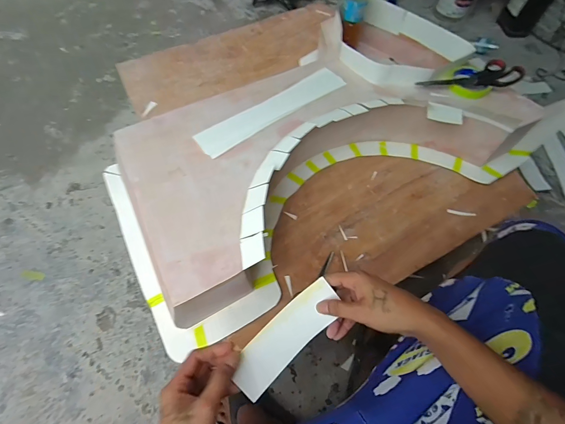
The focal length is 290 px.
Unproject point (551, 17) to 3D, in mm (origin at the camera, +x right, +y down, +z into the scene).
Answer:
(1181, -853, 1239)

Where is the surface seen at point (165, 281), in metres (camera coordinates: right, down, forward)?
(-0.184, 0.108, 0.458)

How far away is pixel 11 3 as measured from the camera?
4.906 ft

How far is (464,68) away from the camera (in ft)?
2.23

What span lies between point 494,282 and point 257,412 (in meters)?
0.52

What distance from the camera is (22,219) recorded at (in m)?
0.90

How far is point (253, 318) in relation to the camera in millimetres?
555

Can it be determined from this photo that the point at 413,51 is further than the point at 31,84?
No

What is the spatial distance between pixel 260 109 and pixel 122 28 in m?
1.24

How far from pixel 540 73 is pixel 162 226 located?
65.27 inches

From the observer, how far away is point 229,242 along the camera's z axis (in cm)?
48.0

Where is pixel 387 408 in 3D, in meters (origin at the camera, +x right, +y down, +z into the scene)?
(0.124, 0.233, 0.353)

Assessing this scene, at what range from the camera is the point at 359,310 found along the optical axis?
1.177ft

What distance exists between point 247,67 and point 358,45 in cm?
34.0

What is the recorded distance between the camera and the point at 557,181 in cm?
99.2

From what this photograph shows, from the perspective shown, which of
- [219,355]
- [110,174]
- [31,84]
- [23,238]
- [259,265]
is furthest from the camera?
[31,84]

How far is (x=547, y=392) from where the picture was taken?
0.30 m

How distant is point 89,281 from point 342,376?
2.399 feet

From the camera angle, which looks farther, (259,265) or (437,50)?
(437,50)

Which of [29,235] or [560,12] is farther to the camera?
[560,12]

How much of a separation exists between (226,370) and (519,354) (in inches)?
14.19

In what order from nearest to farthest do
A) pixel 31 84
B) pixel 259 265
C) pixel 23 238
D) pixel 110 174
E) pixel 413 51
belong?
pixel 259 265 → pixel 110 174 → pixel 413 51 → pixel 23 238 → pixel 31 84

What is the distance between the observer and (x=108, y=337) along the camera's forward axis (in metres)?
0.76
